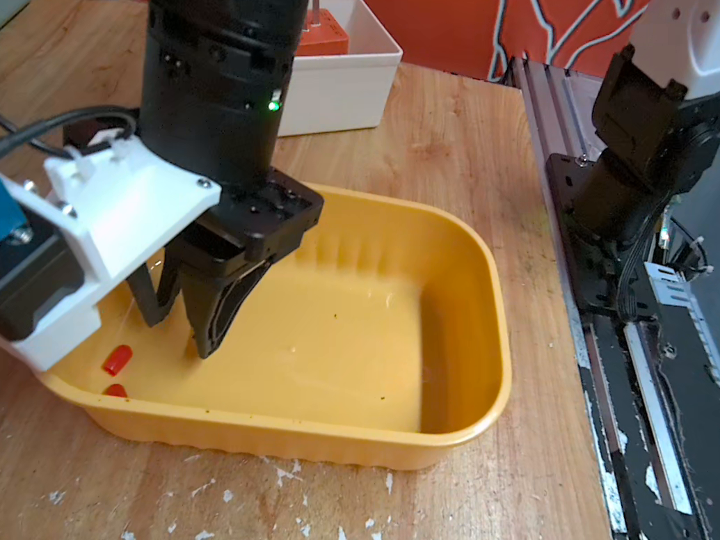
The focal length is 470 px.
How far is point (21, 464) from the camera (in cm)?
24.5
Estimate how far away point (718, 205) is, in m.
0.505
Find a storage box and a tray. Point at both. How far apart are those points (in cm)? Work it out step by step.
Storage box: at (338, 92), depth ≈ 42.9 cm
Tray: at (361, 364), depth ≈ 31.5 cm
Difference across the image ≈ 22.9 cm
Depth difference = 42.9 - 31.5 = 11.4 cm
Straight-line distance = sqrt(difference across the image^2 + depth difference^2) = sqrt(22.9^2 + 11.4^2) = 25.6 cm
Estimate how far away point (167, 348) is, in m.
0.296
